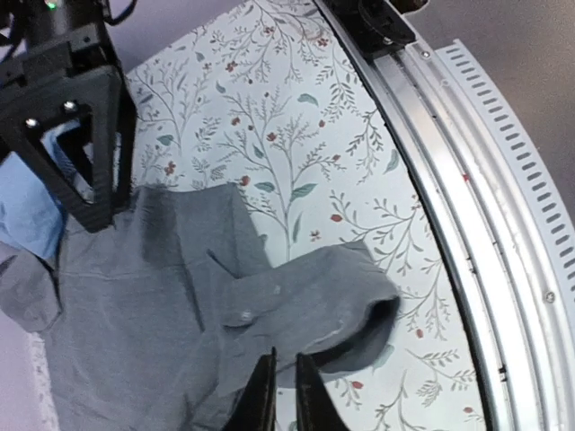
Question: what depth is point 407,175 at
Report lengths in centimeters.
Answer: Close to 26.6 cm.

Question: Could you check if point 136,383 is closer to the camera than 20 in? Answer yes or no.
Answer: yes

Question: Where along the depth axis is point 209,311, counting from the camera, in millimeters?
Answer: About 292 mm from the camera.

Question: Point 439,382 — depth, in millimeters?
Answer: Looks like 208 mm.

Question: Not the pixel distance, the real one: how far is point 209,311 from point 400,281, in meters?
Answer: approx 0.185 m

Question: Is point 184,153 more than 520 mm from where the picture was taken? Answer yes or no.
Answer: no

